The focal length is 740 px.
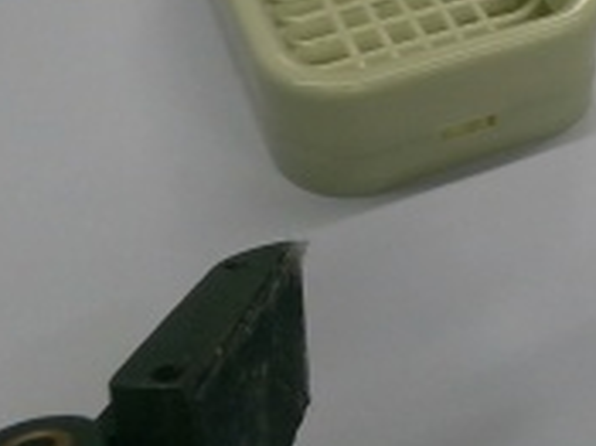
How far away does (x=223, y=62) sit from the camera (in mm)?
210

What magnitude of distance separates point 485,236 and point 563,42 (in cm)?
4.7

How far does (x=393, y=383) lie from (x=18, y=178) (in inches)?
4.14

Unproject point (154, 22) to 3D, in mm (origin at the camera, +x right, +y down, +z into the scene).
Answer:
(-38, -56, 223)

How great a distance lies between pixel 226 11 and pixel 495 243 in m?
0.09

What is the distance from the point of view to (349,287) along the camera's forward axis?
162 mm

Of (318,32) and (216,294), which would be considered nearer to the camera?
(216,294)

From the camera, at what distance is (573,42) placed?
0.16 meters

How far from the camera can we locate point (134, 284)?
172 millimetres

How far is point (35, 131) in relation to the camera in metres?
0.20

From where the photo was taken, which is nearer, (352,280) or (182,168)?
(352,280)

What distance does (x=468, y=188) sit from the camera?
0.567 ft

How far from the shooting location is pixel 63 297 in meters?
0.17

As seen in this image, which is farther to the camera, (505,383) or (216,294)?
(505,383)

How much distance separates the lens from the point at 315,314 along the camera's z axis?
16.0cm

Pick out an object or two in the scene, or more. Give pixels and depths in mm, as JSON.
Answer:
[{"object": "dish", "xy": [420, 124], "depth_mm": 163}]

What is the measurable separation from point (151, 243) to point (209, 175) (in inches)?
0.86

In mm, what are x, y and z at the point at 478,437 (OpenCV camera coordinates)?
(35, 42, 138)
